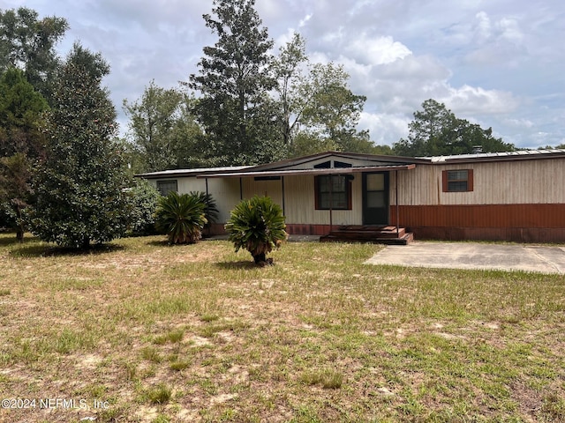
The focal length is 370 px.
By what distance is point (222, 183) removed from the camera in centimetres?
1388

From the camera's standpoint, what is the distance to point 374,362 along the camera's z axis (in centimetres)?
336

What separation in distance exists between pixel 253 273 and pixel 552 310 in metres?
4.60

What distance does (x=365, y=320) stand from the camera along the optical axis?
175 inches

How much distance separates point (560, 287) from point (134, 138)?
103 feet

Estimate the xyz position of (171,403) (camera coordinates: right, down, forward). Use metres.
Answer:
(-0.83, 1.44, 2.82)

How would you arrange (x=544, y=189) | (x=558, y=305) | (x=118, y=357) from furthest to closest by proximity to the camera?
(x=544, y=189)
(x=558, y=305)
(x=118, y=357)

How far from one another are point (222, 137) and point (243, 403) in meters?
22.8

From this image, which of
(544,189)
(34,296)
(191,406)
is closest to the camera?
(191,406)

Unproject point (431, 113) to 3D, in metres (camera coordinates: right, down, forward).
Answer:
(22.06, -14.59, 55.50)

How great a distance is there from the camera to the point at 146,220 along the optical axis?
13.8 m

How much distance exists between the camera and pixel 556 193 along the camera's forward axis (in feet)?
32.3

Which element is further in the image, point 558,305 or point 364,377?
point 558,305

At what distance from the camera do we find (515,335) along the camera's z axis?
12.8 feet

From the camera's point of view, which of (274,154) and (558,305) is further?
(274,154)

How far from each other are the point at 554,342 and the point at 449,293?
1754 mm

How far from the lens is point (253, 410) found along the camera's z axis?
2.71m

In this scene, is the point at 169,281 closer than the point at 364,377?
No

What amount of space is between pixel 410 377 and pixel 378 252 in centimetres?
616

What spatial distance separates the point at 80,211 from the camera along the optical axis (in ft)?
31.7

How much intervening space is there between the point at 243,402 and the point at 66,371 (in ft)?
5.68

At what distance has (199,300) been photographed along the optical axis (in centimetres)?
542

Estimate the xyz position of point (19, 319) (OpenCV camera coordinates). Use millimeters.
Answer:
(-3352, 1380, 4777)
